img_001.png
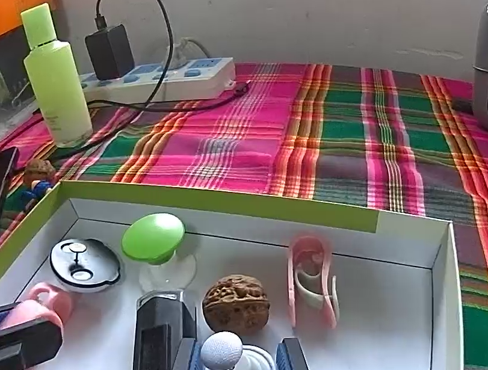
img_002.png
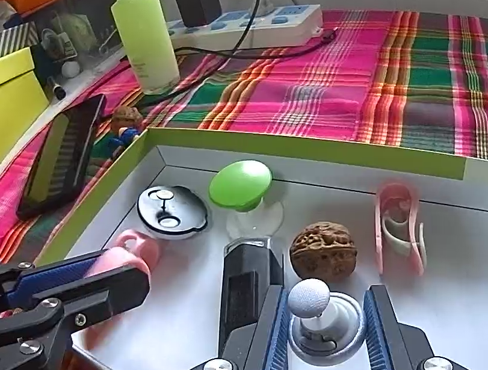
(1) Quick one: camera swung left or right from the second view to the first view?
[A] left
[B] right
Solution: [B]
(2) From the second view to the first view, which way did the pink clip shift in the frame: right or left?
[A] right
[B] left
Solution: [B]
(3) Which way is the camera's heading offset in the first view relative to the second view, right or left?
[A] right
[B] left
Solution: [A]
